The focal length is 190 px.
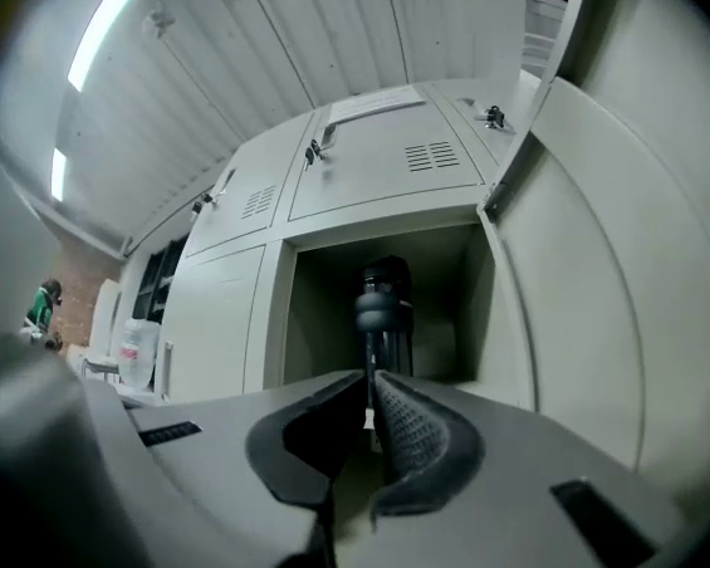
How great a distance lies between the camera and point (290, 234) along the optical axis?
0.251 m

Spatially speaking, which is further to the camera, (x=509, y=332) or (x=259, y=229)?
(x=259, y=229)

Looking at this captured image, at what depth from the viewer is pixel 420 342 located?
517 mm

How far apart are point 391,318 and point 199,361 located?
288 millimetres

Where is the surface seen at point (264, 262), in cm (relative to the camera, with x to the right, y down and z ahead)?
(-12.4, -2.9, 24.8)

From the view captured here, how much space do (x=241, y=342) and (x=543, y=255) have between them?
1.055 ft

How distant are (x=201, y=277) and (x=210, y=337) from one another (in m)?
0.127

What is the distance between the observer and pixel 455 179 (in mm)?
198

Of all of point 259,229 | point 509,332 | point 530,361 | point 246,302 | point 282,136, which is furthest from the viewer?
point 282,136

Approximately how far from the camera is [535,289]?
0.120 meters

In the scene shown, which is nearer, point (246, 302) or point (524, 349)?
point (524, 349)

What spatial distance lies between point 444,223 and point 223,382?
33.9cm

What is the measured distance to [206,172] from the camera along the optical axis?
170.9cm

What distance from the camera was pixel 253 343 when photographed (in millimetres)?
208

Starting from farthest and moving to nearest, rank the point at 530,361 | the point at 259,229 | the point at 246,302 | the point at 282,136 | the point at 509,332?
the point at 282,136, the point at 259,229, the point at 246,302, the point at 509,332, the point at 530,361

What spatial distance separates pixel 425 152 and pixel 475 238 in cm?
15.1

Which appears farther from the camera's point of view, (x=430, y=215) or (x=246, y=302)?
(x=246, y=302)

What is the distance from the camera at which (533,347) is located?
119mm

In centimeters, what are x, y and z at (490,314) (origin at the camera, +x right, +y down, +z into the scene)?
(19.3, 4.6, 23.3)

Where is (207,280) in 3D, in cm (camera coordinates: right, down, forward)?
(-25.2, -0.4, 28.5)

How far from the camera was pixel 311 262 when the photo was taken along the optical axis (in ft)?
0.960

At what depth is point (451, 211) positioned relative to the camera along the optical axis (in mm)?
192

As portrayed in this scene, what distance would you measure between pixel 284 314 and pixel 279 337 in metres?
0.028
